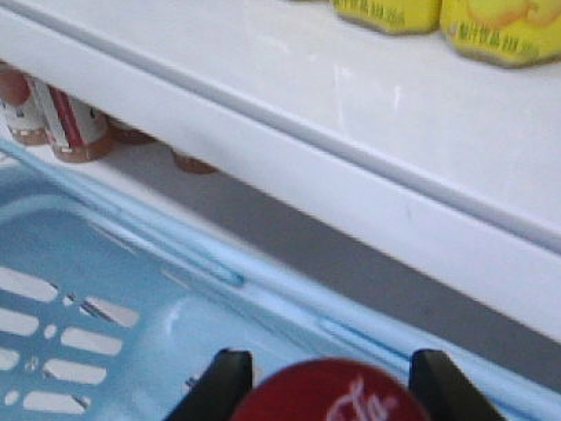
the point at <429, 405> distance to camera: 103mm
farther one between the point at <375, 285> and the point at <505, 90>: The point at <375, 285>
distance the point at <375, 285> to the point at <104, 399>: 272mm
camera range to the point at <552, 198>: 230mm
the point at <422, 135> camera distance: 262mm
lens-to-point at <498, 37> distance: 276mm
